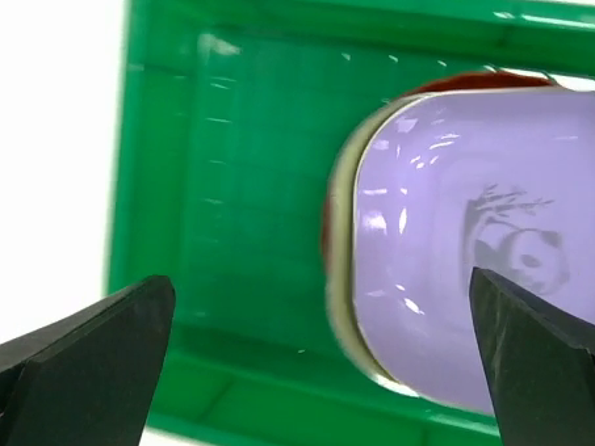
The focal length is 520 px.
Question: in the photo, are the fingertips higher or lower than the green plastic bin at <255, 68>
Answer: lower

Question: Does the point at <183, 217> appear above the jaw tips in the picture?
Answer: yes

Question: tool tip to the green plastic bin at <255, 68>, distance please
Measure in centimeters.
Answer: about 19.4 cm

